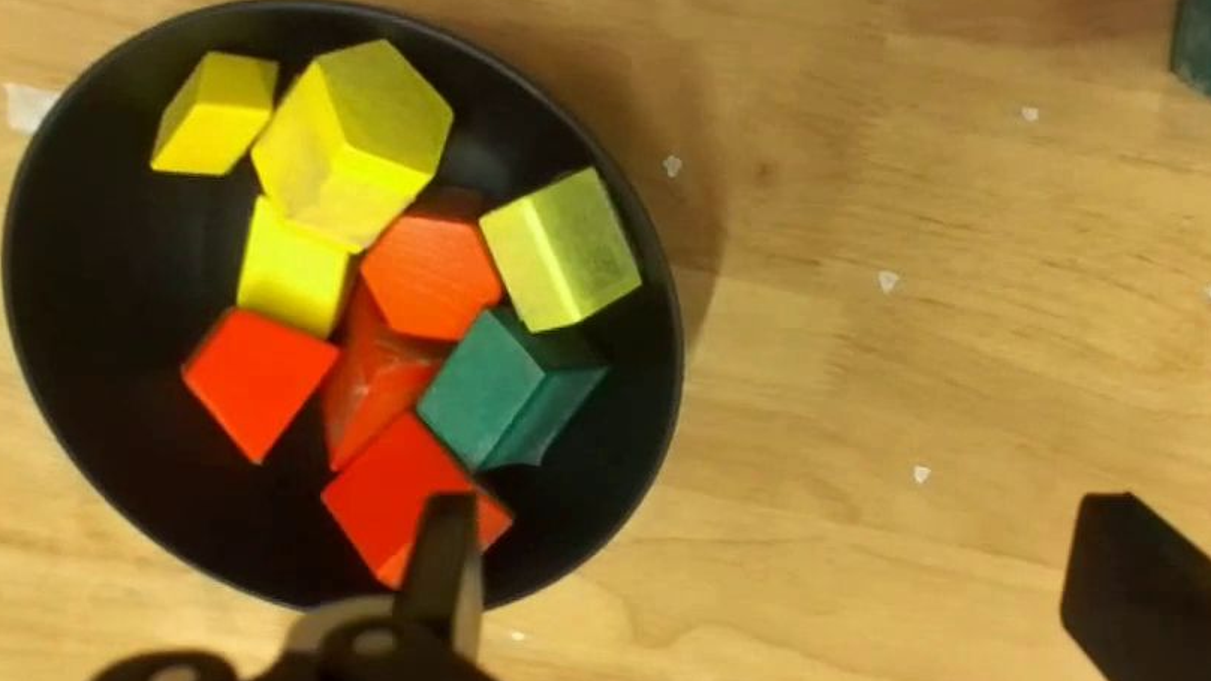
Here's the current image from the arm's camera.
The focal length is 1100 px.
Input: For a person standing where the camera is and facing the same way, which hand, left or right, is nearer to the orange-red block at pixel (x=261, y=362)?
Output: Left.
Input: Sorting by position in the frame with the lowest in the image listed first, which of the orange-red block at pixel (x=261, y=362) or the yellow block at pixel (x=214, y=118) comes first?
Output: The orange-red block.
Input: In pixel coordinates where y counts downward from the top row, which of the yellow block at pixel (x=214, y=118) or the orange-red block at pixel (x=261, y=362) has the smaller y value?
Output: The yellow block.
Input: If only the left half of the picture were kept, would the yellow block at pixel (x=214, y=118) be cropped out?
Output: No.
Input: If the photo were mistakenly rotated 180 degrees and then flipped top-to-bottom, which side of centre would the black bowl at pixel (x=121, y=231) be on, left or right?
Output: Right.
